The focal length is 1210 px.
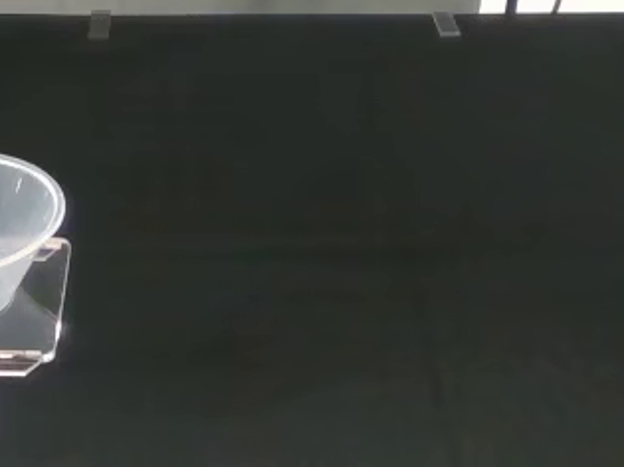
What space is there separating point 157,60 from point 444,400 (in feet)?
1.392

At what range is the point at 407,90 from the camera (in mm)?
961

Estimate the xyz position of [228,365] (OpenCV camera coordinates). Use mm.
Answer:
(-48, 77, 702)

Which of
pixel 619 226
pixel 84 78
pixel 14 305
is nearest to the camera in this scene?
pixel 14 305

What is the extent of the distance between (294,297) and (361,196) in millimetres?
121

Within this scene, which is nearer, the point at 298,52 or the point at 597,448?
the point at 597,448

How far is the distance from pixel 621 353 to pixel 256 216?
252mm

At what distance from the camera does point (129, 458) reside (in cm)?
64.0

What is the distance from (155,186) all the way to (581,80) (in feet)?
1.194

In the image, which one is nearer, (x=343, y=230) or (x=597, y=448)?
(x=597, y=448)

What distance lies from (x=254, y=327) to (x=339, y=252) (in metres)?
0.094

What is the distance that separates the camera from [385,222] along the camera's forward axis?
82.2cm

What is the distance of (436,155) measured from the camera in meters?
0.891

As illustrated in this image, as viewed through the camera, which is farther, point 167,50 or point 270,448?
point 167,50

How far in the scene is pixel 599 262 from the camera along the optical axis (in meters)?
0.802

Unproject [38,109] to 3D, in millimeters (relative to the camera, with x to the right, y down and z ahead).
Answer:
(-206, -94, 910)

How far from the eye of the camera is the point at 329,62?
99.2 cm

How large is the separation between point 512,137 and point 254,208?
0.213m

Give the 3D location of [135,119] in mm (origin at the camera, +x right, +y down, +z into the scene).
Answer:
(-132, -86, 907)

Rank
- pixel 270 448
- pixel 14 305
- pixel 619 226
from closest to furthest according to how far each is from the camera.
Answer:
pixel 14 305, pixel 270 448, pixel 619 226

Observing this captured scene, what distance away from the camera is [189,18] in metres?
1.045

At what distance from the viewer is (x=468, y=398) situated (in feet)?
2.272

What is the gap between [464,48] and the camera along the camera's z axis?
3.348 ft
